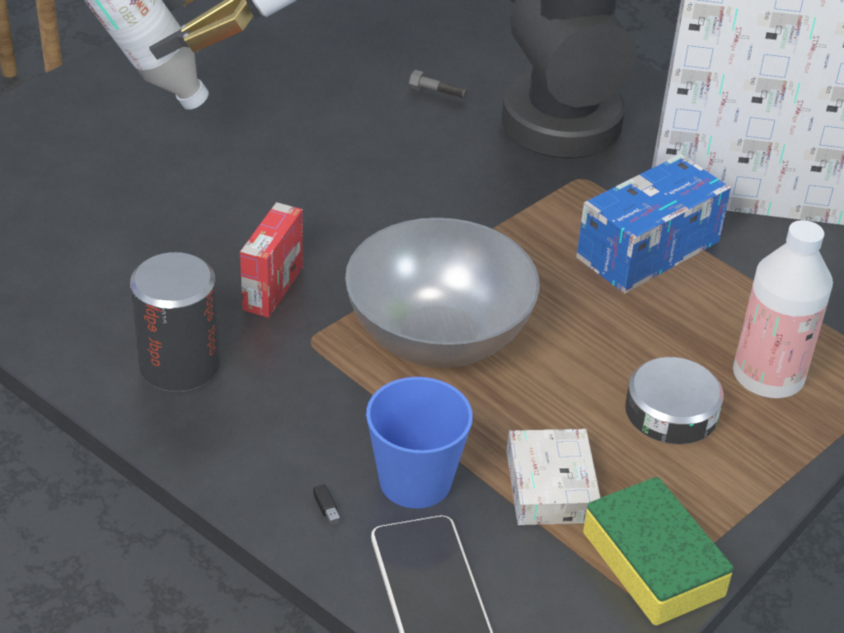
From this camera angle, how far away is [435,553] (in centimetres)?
129.6

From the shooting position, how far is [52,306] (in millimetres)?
1512

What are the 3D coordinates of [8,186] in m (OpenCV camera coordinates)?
(-0.432, -0.136, 1.647)

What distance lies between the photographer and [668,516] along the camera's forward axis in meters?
1.297

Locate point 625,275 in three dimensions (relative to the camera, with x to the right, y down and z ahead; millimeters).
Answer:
(199, -40, 1547)

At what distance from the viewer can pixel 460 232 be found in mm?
1527

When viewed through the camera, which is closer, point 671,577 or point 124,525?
point 671,577

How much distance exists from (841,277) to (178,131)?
725 mm

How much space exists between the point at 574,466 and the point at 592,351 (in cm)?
17.9

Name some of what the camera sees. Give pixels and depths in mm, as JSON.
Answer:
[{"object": "bottle", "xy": [145, 31], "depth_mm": 1501}, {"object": "bolt", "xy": [434, 85], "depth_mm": 1800}]

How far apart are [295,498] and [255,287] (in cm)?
24.0

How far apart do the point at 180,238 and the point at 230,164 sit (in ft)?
0.440

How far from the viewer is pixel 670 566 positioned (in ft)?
4.127

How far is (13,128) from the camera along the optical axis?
5.657 ft

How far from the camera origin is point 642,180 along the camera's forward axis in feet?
5.188

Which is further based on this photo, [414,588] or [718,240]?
[718,240]

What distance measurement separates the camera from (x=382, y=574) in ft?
4.224

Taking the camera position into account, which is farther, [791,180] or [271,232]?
[791,180]
